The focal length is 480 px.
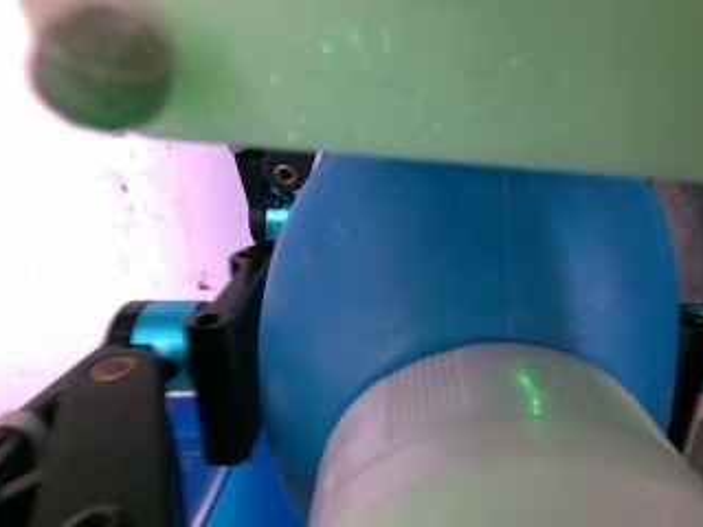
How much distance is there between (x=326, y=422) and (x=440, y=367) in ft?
0.07

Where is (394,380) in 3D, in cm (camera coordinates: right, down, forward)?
(0.6, 1.6, 6.5)

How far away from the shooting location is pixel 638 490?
0.04 metres

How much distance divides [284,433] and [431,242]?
1.52 inches

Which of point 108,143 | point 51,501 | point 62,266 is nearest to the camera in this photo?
point 51,501

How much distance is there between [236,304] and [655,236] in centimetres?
7.2

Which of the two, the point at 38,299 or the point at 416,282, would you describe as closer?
the point at 416,282

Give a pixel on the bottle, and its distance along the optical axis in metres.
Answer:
(469, 273), 0.066 metres

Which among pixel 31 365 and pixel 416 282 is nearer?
pixel 416 282

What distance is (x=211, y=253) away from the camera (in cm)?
30.3

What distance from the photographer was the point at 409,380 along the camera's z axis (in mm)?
63

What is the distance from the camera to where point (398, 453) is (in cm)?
5.1

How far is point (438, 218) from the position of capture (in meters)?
0.07

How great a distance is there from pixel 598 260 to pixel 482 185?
20 millimetres

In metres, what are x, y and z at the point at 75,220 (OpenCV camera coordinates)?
(-0.168, -0.026, 0.300)

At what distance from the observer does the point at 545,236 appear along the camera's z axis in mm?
65

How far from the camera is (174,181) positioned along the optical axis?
0.950 ft

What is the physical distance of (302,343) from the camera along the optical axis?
7.3 centimetres
